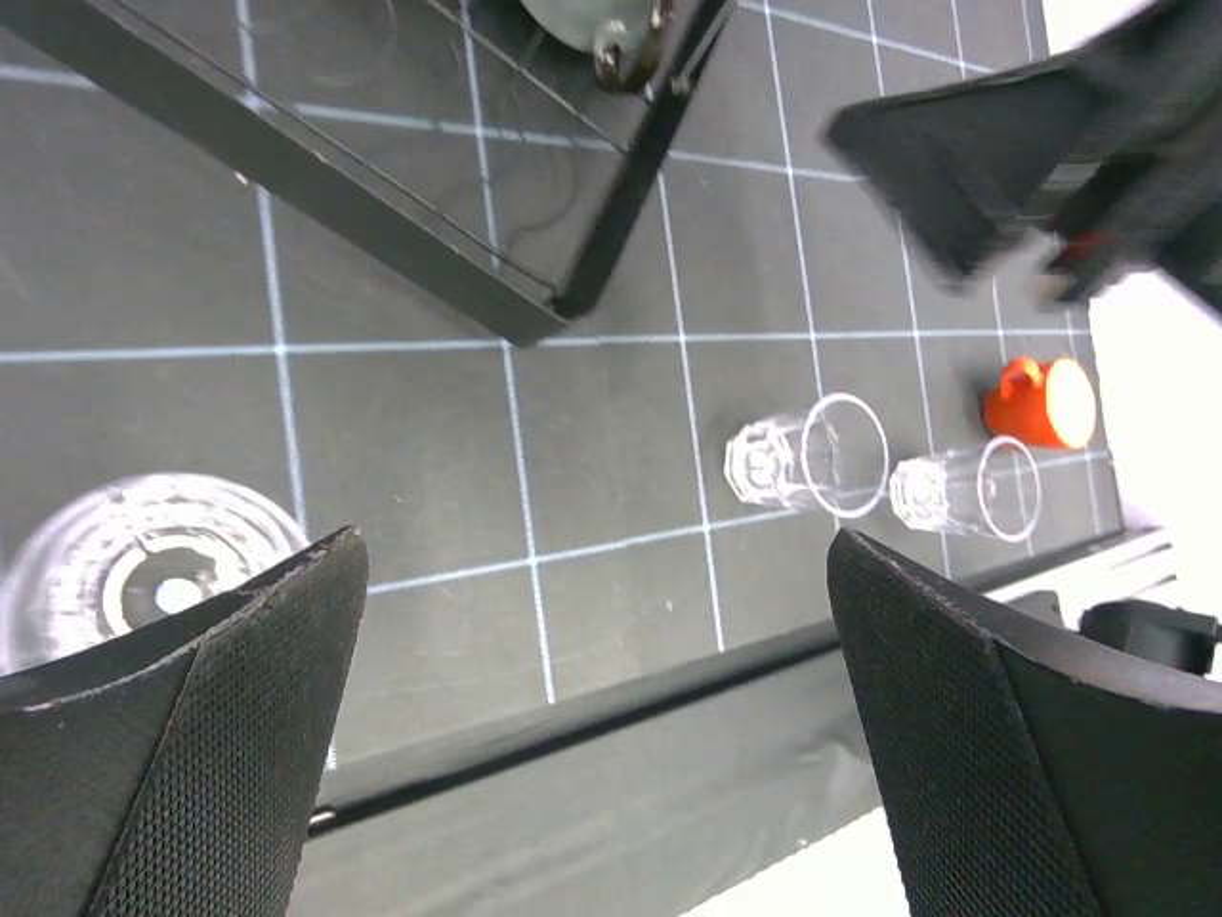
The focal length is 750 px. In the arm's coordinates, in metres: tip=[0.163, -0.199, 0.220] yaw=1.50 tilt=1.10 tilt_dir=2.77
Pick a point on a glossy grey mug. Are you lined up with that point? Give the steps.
Glossy grey mug: pixel (621, 33)
Where the gripper would land if lowered straight down: (358, 560)
Offset right in the image ≈ 0.097 m
Offset up in the image ≈ 0.250 m
Image right, in the arm's axes = (cos(yaw), sin(yaw)) = (cos(1.50), sin(1.50)) = (0.071, 0.997)
Image up, in the arm's axes = (-sin(yaw), cos(yaw)) = (-0.997, 0.071)
Move = offset right · image right + offset up · image up = 0.097 · (0.071, 0.997) + 0.250 · (-0.997, 0.071) = (-0.242, 0.114) m
Target = tip + move = (0.163, -0.199) + (-0.242, 0.114) = (-0.079, -0.085) m
Length of the move = √((-0.242)² + 0.114²) = 0.268 m
Lined up (within 0.02 m)? 0.268 ≥ 0.02, so no
